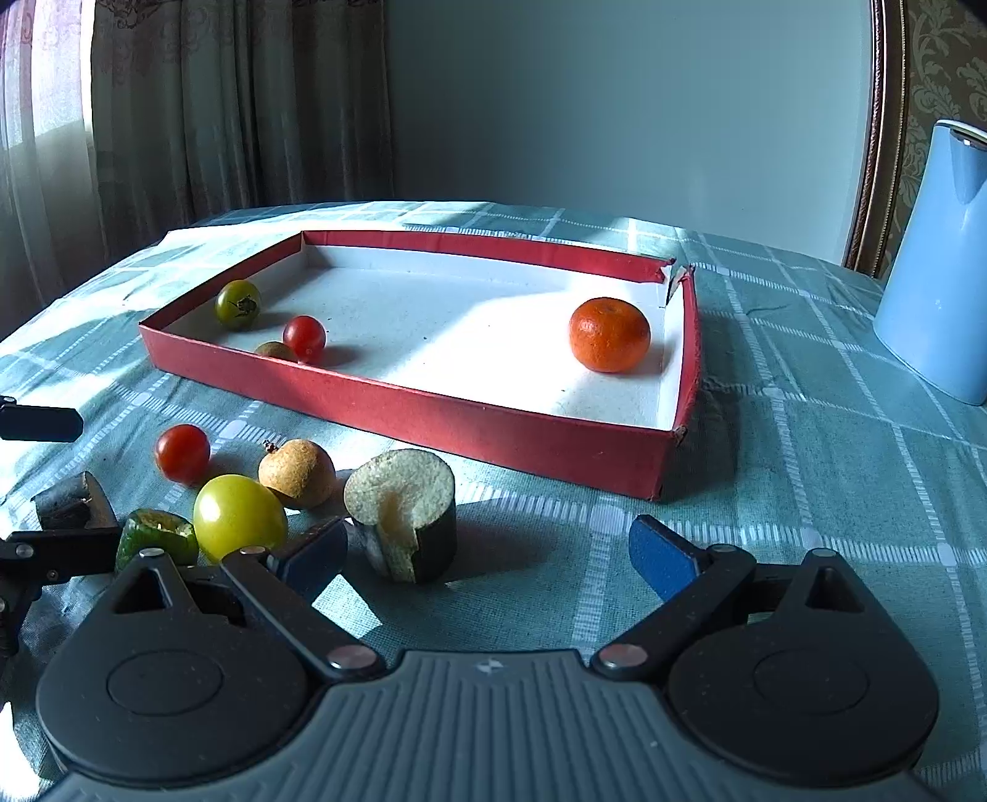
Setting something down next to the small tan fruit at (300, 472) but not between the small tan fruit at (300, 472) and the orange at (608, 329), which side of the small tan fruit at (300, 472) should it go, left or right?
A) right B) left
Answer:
B) left
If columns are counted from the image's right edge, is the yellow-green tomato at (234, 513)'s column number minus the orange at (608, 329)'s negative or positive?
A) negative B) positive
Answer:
B) positive
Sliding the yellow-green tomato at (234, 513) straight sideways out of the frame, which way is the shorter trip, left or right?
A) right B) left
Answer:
B) left
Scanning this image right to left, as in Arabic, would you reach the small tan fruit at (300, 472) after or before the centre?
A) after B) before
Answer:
A) after
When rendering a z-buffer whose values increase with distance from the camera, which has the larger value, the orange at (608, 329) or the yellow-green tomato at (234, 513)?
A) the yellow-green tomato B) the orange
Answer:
B) the orange
